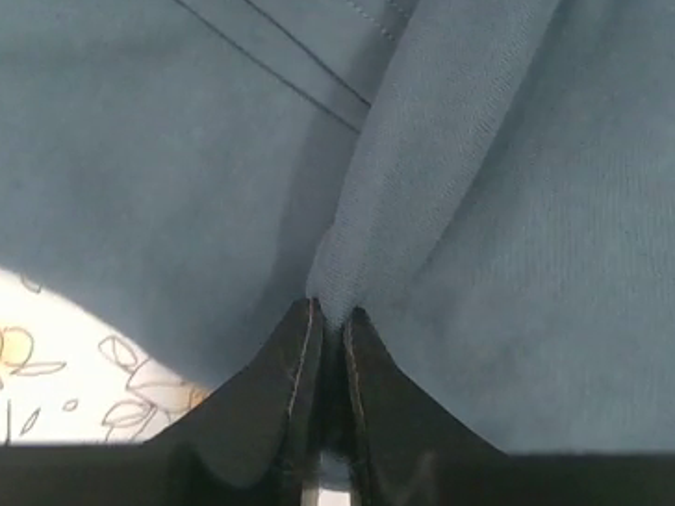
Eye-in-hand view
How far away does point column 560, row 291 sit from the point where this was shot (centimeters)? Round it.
Close to 16 centimeters.
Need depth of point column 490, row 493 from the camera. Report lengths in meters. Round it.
0.04 meters, roughly.
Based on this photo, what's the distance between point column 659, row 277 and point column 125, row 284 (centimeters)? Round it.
12 centimeters
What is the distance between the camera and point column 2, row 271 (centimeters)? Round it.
It's 18 centimeters away.
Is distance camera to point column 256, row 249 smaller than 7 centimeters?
No
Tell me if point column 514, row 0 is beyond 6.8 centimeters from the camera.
Yes
